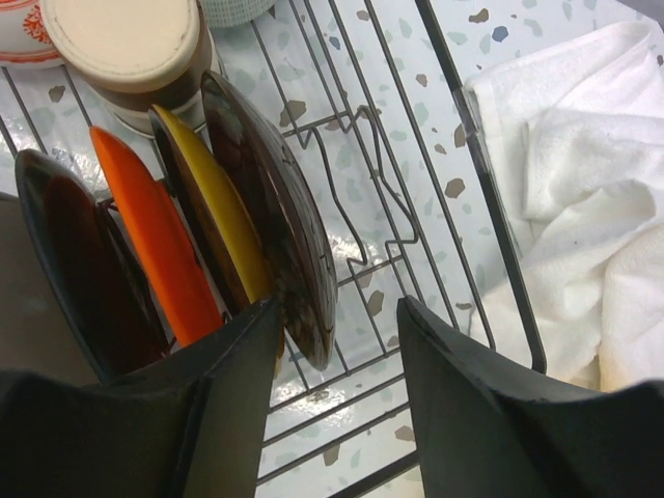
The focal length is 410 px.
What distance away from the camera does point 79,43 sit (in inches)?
6.84

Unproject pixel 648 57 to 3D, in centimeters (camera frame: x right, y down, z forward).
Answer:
(26.6, -17.0, 34.7)

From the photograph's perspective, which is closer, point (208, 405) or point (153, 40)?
point (208, 405)

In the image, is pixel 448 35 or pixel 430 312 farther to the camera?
pixel 448 35

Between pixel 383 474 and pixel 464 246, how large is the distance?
19.1cm

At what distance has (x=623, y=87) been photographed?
346mm

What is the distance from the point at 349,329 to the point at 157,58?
21.6 cm

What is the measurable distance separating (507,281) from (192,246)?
0.240m

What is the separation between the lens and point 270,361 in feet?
0.424

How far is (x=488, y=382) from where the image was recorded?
0.231 feet

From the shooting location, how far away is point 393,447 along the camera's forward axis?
12.75 inches

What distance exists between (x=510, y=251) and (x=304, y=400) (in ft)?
0.611

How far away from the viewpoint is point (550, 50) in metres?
0.343

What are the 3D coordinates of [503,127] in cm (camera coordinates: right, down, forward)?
(13.3, -10.5, 33.1)

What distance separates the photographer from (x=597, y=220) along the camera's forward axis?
29.0 centimetres

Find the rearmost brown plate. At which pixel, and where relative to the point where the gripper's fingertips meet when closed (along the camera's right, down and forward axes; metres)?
(280, 206), offset (-0.020, -0.035, -0.004)

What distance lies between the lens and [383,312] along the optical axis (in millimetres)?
319

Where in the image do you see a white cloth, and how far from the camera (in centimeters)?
[581,206], 29.8 centimeters
